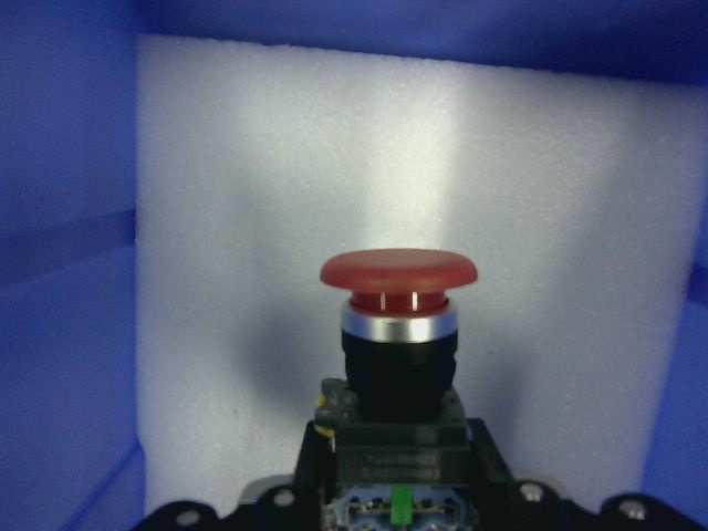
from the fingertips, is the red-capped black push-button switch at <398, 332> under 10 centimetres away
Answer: Yep
